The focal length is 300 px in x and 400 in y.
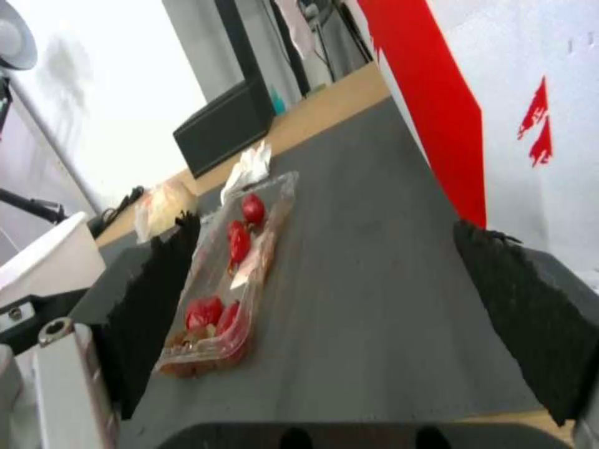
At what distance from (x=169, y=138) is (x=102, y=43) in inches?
9.47

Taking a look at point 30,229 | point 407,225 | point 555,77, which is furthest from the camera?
point 30,229

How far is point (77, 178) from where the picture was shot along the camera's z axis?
1011mm

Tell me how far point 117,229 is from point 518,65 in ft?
2.79

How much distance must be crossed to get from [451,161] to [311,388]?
137 millimetres

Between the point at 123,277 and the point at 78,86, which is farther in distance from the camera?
the point at 78,86

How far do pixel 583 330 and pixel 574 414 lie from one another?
1.8 cm

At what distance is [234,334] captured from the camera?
0.734ft

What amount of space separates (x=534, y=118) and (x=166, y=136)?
0.92 m

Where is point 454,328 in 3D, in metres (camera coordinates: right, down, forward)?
(0.094, 0.047, 0.185)

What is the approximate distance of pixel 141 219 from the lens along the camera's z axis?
1.550ft

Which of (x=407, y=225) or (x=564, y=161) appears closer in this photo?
(x=564, y=161)

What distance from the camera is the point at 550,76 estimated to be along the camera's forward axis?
109mm

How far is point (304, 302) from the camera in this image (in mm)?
263

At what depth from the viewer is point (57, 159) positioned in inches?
37.72

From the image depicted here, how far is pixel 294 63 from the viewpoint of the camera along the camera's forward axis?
1418 millimetres

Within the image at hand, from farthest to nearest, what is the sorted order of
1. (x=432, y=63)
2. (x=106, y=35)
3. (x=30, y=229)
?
(x=30, y=229) > (x=106, y=35) > (x=432, y=63)

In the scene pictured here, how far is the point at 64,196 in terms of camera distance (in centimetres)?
100.4

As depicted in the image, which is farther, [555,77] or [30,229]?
[30,229]

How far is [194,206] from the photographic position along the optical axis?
1.632ft

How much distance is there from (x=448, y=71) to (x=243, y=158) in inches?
16.71

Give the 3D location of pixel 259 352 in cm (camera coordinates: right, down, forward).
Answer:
(-3.3, 7.8, 24.8)

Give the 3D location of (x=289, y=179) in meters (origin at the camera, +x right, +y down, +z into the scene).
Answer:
(-0.014, -0.045, 0.400)
